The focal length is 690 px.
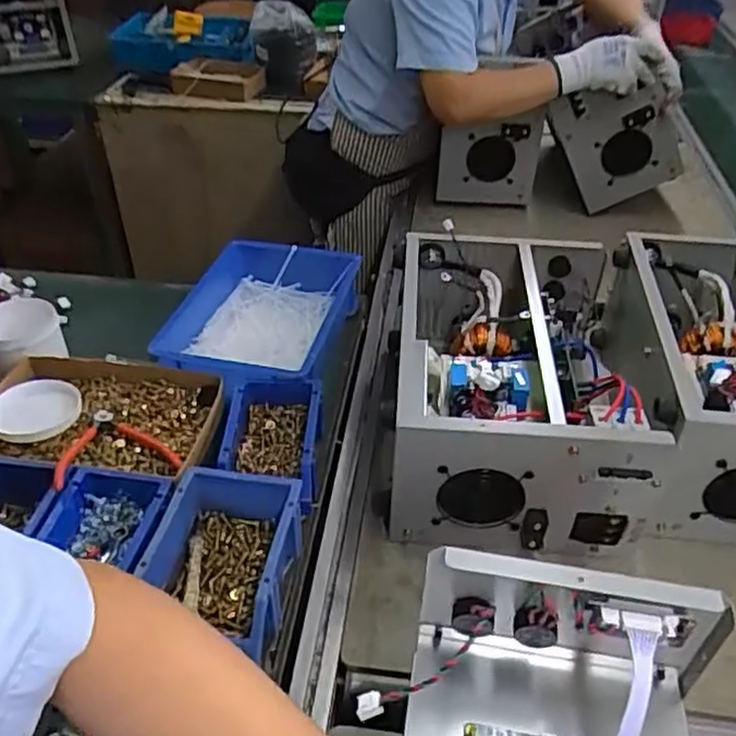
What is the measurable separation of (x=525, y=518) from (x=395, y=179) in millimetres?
827

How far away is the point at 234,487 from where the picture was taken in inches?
27.62

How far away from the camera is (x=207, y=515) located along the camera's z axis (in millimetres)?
725

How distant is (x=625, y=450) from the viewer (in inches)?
25.48

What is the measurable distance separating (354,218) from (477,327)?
2.144 feet

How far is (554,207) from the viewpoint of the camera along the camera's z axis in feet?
4.344

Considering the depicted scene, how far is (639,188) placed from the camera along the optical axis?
1.266 metres

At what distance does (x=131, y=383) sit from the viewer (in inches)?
33.40

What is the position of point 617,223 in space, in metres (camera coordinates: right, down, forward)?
(0.468, -0.270, 1.296)

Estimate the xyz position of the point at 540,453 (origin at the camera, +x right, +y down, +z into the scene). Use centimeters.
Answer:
(16.3, 8.1, 65.6)

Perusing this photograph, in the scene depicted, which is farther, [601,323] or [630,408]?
[601,323]

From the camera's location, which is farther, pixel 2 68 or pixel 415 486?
pixel 2 68

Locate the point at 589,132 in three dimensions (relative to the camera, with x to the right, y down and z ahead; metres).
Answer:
(0.386, -0.411, 1.208)

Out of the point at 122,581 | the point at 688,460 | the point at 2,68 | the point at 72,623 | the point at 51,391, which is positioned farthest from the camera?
the point at 2,68

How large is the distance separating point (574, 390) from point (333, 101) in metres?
0.810

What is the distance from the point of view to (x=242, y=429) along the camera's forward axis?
2.718 feet

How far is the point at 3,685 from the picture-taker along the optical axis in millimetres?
279

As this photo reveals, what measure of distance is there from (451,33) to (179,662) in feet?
3.564

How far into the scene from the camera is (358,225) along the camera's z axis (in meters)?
1.416

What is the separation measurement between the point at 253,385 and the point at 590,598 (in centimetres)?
49.5

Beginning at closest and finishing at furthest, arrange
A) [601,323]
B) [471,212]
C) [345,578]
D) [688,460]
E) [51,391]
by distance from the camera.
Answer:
[688,460] < [345,578] < [51,391] < [601,323] < [471,212]

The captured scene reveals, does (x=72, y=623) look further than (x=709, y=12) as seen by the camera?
No

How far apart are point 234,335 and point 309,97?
38.86 inches
